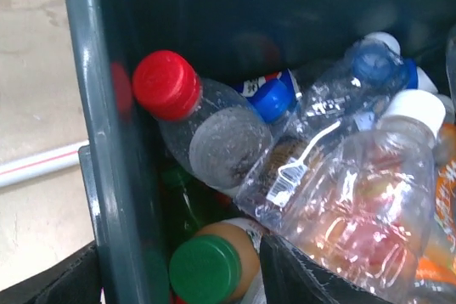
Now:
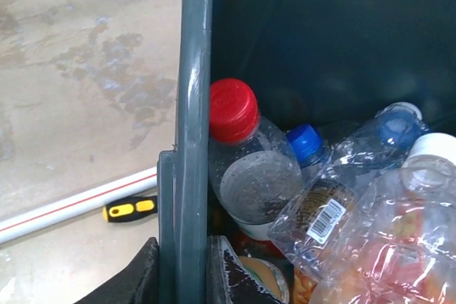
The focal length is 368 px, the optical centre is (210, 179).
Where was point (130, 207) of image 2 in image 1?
hidden
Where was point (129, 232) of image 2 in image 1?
hidden
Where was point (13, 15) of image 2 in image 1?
out of view
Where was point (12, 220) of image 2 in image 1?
out of view
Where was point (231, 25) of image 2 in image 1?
out of view
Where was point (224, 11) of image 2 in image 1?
out of view
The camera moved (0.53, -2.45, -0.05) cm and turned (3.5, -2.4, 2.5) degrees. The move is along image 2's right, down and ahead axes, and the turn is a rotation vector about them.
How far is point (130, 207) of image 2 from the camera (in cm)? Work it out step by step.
Same point in image 1: hidden, so can't triangulate
Estimated depth: about 46.9 cm
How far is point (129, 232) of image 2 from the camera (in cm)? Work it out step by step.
Same point in image 1: hidden, so can't triangulate
Estimated depth: about 47.1 cm
